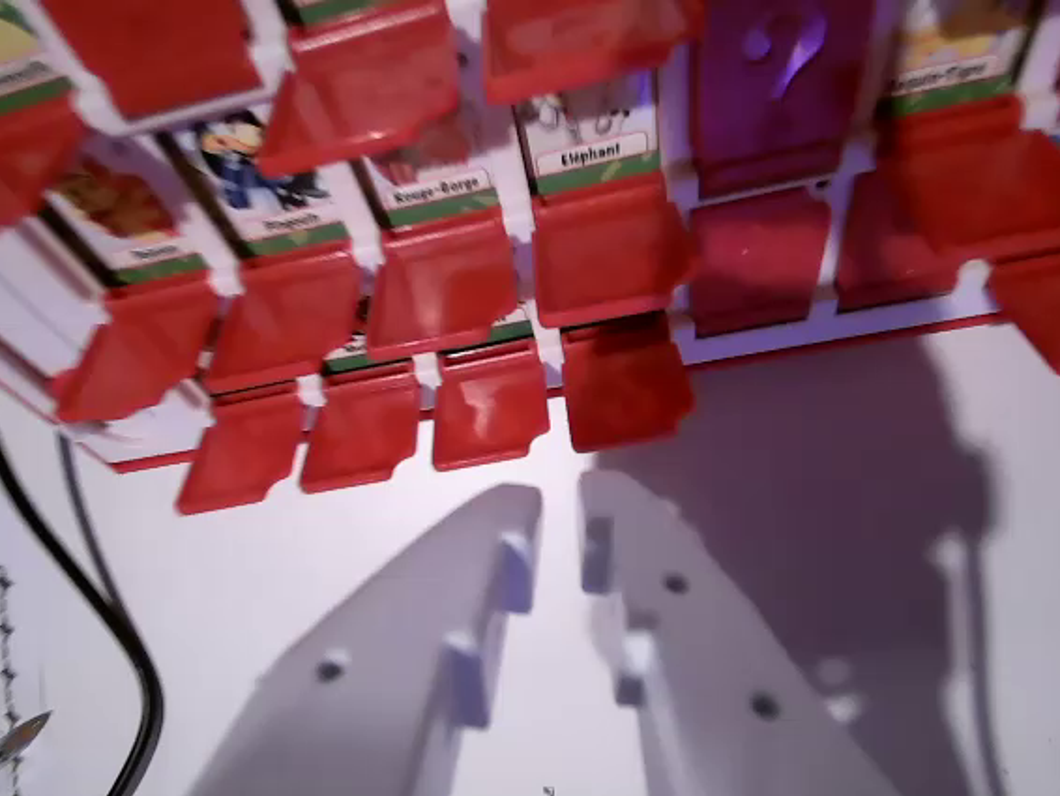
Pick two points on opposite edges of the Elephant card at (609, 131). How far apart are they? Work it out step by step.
Actual span ~ 2.4 cm
Opposite edges: (528, 151), (655, 121)
Span in pixels = sqrt((655 - 528)**2 + (151 - 121)**2) = 130 px
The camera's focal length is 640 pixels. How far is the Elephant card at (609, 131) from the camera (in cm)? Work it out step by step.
Distance from the camera = focal length * actual span / span in pixels = 640 * 2.4 / 130 = 11.8 cm
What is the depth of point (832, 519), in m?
0.17
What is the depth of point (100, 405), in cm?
12.2
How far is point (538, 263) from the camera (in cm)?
11.6
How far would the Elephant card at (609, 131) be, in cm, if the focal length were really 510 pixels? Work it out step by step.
Distance from the camera = focal length * actual span / span in pixels = 510 * 2.4 / 130 = 9.4 cm
